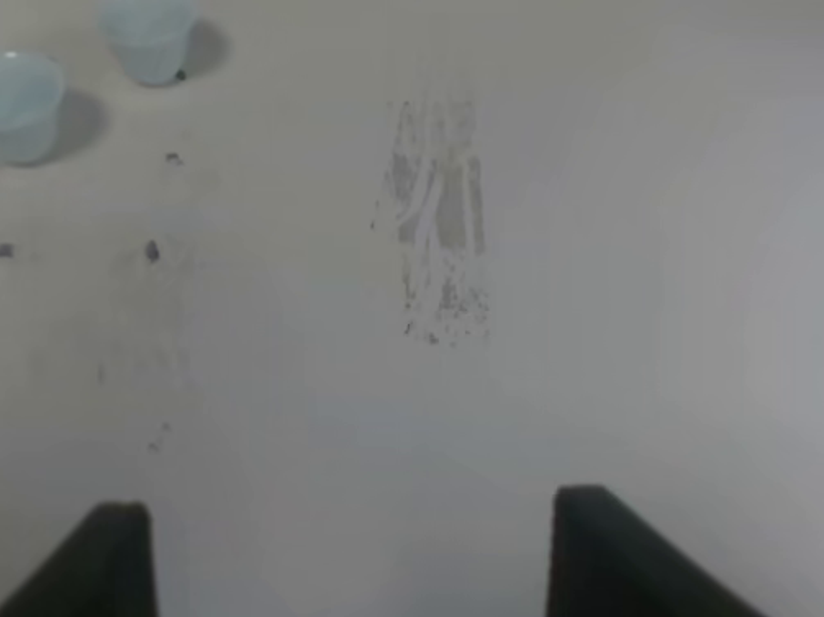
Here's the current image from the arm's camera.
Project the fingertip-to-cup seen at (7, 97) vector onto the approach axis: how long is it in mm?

The gripper's remaining advance to be level with the cup seen at (7, 97) is 409 millimetres.

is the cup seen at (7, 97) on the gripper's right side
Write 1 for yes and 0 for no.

0

